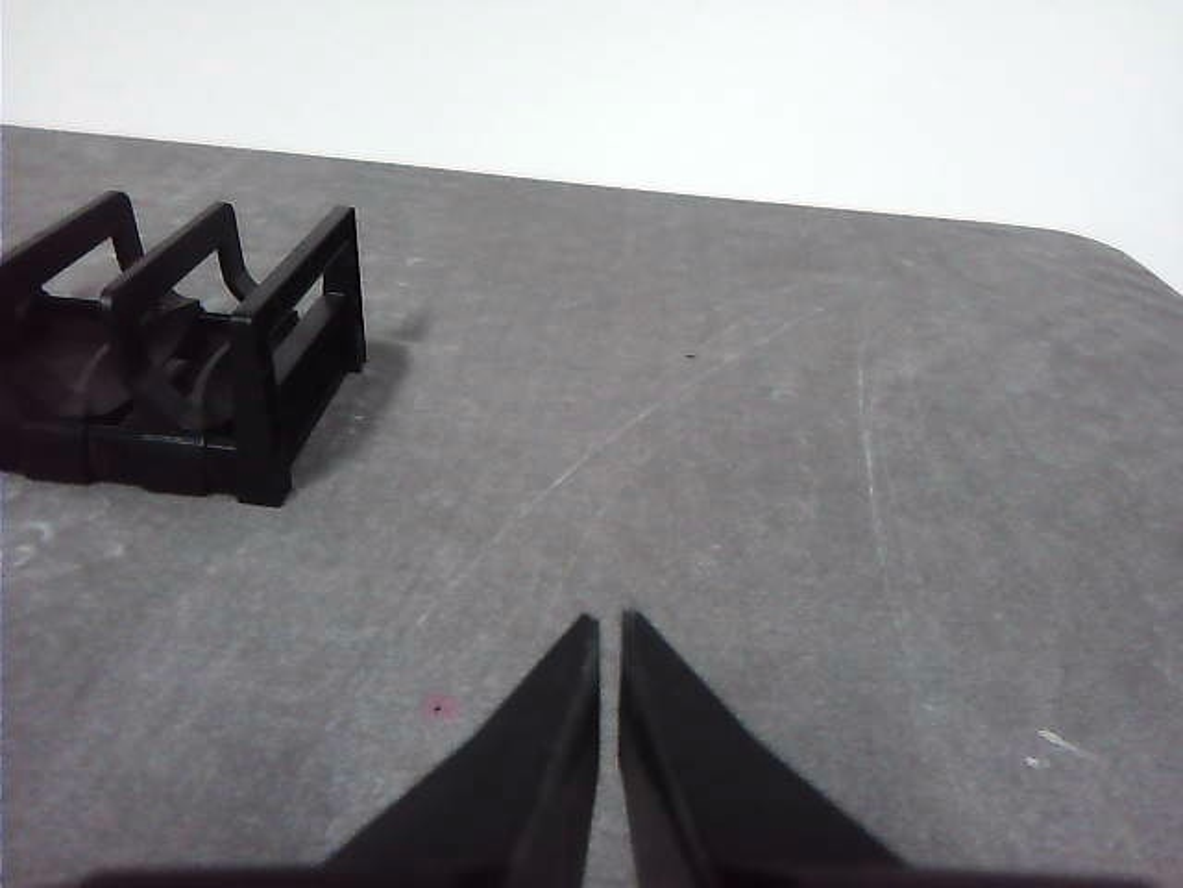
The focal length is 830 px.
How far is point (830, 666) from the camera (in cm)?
27.7
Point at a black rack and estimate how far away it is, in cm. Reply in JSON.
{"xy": [134, 387], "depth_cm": 30.3}
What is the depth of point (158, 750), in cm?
22.8
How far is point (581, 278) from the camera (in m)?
0.528
